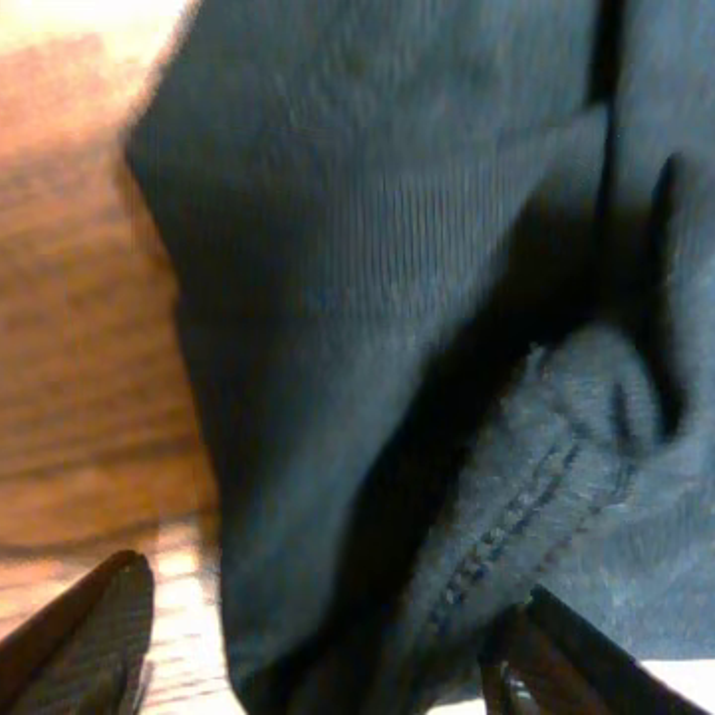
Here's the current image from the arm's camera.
Operator: Tell me the gap between the fingertips and the fabric at [553, 221].
Robot: The fabric at [553, 221] is 6.4 cm away.
